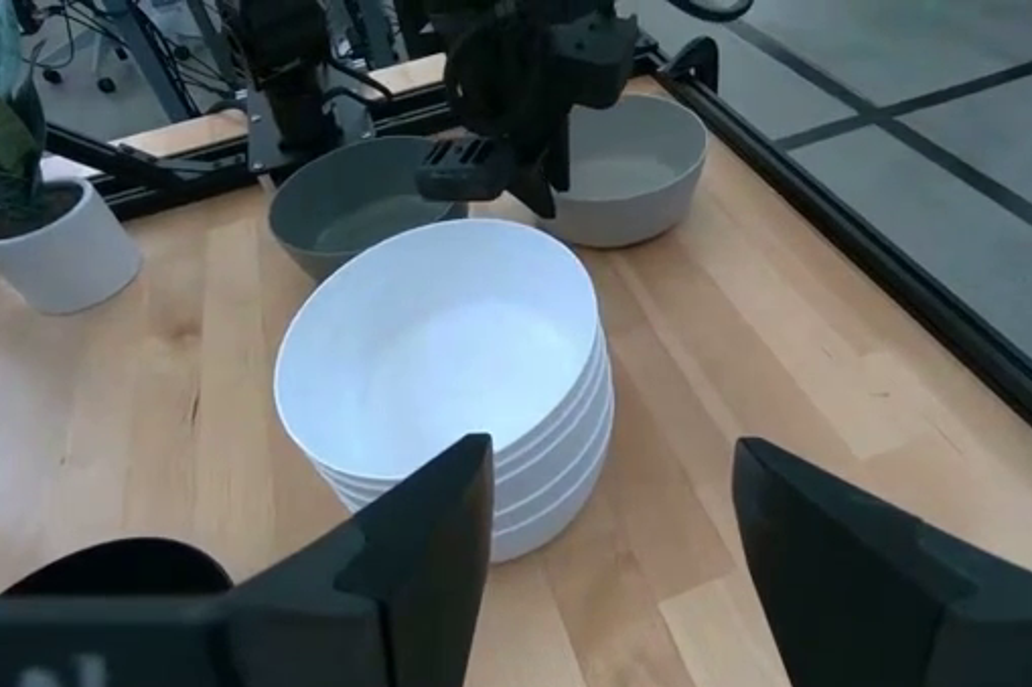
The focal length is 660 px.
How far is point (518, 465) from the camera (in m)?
0.295
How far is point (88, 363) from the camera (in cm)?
52.0
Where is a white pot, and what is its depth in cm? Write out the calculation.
Pixel: (69, 264)
Endpoints: (8, 281), (106, 206)
Apparent size = √((106 - 8)² + (281 - 206)²) = 123 px
Actual size ≈ 9.6 cm
Distance from the camera = focal length × actual size / apparent size = 660 × 9.6 / 123 = 51.5 cm
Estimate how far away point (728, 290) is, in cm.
49.0
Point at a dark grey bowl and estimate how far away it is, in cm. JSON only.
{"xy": [345, 203], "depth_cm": 57.4}
